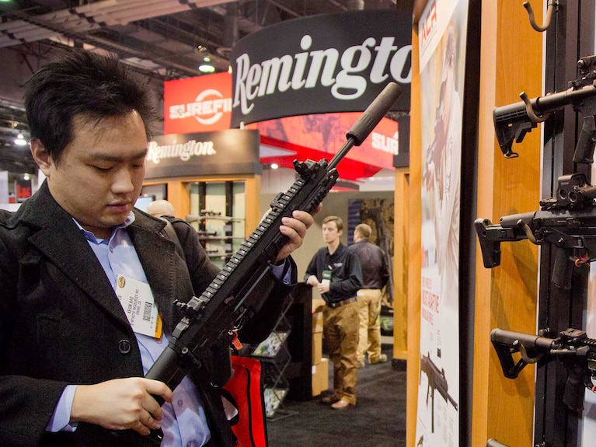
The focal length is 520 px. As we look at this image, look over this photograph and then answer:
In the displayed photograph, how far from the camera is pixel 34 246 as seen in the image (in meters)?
1.12

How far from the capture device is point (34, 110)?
3.72 feet

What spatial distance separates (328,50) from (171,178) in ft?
13.5

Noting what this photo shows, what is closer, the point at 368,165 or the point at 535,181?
the point at 535,181

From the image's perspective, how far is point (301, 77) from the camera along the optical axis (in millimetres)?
3690

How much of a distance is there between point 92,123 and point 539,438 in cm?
109

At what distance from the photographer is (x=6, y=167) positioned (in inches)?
753

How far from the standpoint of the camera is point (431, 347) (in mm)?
1551

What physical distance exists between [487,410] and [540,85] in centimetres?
65

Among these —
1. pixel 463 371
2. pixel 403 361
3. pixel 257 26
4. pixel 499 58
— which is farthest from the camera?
pixel 257 26

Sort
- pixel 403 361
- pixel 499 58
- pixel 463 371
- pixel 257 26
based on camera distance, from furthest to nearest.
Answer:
pixel 257 26 → pixel 403 361 → pixel 463 371 → pixel 499 58

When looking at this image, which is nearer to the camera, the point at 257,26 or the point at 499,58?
the point at 499,58

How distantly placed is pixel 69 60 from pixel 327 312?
3.88m

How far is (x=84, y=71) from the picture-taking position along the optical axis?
115 centimetres

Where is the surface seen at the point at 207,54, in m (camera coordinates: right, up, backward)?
(-1.73, 3.24, -10.00)

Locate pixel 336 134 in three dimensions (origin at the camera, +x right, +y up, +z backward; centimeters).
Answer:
(60, 139, -813)

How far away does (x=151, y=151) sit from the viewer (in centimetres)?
750

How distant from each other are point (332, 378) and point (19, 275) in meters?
5.11

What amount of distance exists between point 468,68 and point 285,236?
0.58 metres

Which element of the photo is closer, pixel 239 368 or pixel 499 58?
pixel 499 58

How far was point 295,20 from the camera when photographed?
12.1ft

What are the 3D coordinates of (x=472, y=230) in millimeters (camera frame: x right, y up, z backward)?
(422, -17, -1270)

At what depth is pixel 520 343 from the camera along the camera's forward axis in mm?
935
